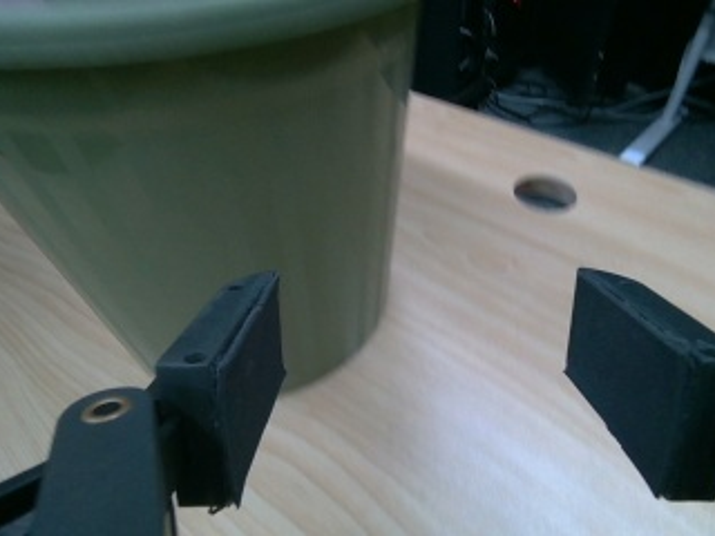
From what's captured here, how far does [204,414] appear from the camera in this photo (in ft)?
0.22

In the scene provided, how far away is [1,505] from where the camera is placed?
0.06 meters

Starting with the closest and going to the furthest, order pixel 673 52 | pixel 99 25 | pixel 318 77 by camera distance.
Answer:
pixel 99 25 < pixel 318 77 < pixel 673 52

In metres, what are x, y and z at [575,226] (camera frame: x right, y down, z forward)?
(0.161, -0.031, 0.349)

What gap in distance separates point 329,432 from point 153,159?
15.9 centimetres

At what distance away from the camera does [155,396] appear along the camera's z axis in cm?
6.9

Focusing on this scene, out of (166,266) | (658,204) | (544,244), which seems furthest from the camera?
(658,204)

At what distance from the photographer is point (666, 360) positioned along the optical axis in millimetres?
68

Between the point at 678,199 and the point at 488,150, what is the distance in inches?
6.21

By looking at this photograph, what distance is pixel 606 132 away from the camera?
1660 mm

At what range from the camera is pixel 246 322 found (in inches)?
3.17

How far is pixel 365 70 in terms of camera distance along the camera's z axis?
159 millimetres

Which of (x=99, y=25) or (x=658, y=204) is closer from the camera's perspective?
(x=99, y=25)

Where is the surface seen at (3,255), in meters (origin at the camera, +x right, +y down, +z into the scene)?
(-0.253, -0.009, 0.360)

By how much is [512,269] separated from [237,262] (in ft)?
0.66

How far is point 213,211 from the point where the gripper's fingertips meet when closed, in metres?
0.09

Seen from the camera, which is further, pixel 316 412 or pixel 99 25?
pixel 316 412

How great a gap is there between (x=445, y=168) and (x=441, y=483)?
267mm

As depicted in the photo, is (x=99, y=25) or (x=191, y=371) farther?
(x=99, y=25)

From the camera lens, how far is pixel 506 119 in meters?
1.77

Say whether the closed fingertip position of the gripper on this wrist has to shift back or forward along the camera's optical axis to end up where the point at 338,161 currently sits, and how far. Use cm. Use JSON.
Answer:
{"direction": "forward", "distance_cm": 6.6}

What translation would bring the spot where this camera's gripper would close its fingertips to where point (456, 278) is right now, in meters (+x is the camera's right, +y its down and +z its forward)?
(0.051, 0.000, 0.207)

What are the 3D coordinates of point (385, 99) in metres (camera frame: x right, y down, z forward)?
(0.010, -0.061, 0.177)

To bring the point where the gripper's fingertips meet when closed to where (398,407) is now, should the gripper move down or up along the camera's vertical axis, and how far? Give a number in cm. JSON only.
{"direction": "down", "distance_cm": 6.7}

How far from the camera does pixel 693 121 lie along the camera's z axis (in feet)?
5.52

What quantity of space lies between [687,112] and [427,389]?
1928mm

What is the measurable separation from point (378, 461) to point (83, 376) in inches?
6.83
